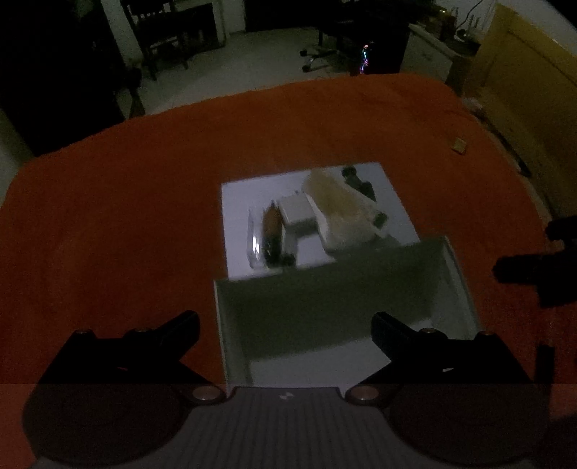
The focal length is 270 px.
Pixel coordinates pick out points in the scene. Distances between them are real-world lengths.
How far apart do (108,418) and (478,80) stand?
3.937 feet

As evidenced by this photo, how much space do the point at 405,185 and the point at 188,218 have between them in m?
0.492

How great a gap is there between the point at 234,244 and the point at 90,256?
35.4 cm

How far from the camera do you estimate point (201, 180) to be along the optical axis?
587 millimetres

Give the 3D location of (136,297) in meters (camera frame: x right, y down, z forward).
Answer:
(-0.287, 0.083, 0.456)

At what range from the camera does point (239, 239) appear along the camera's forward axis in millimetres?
506

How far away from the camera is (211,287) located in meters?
0.465

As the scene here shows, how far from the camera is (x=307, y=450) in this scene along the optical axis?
0.137 feet

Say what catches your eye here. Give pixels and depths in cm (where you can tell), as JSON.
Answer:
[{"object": "small white block", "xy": [297, 211], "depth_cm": 47.5}, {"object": "orange cloth", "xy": [108, 216], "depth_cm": 55.0}, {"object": "white sheet", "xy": [241, 201], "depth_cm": 54.7}, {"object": "empty white box", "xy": [458, 274], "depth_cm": 34.1}, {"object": "wooden panel", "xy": [530, 83]}, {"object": "pale crumpled packet", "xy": [335, 201]}]

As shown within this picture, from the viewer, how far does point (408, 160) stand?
23.63 inches

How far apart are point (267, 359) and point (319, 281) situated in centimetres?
15.1

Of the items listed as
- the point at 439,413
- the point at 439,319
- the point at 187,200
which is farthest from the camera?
the point at 187,200

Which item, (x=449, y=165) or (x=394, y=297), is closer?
(x=394, y=297)

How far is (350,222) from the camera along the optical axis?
1.471 ft

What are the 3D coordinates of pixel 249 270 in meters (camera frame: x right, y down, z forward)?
(-0.063, 0.028, 0.473)

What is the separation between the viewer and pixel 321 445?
0.141 feet

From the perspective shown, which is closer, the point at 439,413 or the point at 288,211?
the point at 439,413

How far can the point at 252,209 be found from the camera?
1.765ft
